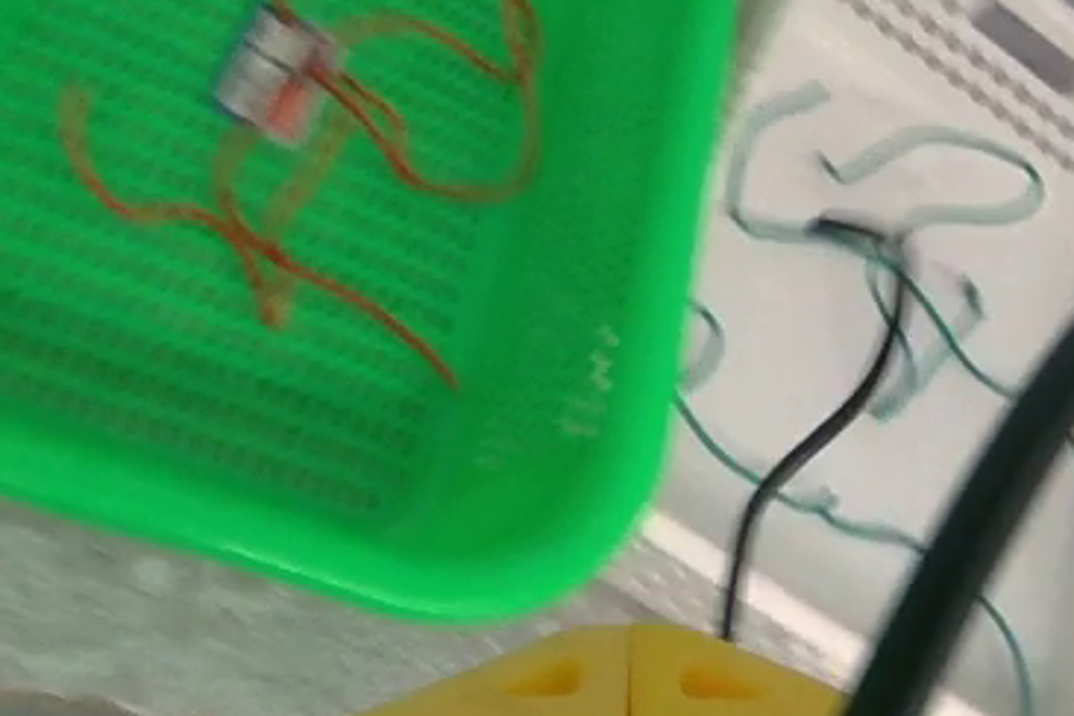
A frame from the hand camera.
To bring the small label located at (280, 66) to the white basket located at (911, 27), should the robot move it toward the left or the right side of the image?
right
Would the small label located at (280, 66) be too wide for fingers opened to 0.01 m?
yes
